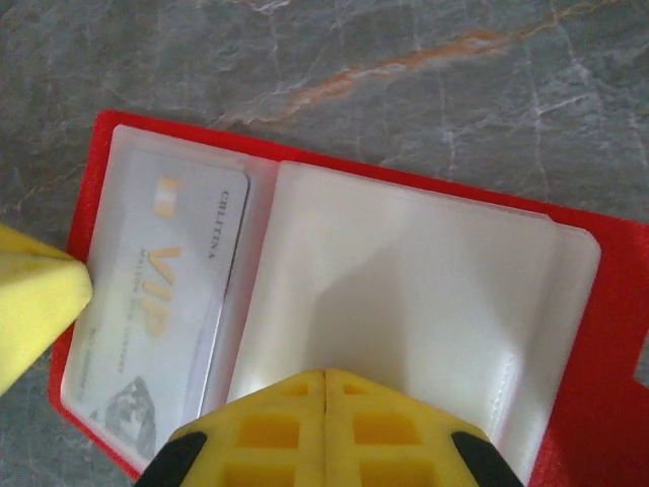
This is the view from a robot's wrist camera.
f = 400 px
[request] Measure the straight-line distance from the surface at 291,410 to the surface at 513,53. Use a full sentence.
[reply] The Euclidean distance from the surface at 291,410 to the surface at 513,53 measures 3.4 inches.
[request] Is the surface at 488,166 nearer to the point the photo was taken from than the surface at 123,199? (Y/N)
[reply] Y
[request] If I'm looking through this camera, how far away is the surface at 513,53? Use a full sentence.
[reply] Looking through the camera, the surface at 513,53 is about 3.4 inches away.
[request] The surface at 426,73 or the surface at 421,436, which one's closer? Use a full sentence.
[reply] When the surface at 421,436 and the surface at 426,73 are compared by distance to the camera, the closer is the surface at 421,436.
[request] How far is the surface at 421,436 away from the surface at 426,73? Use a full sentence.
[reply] The 3D distance between the surface at 421,436 and the surface at 426,73 comes to 3.1 inches.
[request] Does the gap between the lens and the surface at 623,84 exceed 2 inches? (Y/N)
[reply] Y
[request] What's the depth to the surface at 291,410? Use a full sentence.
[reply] The distance from the camera to the surface at 291,410 is 2.8 inches.
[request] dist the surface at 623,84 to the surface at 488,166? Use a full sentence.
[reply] distance from the surface at 623,84 to the surface at 488,166 is roughly 1.1 inches
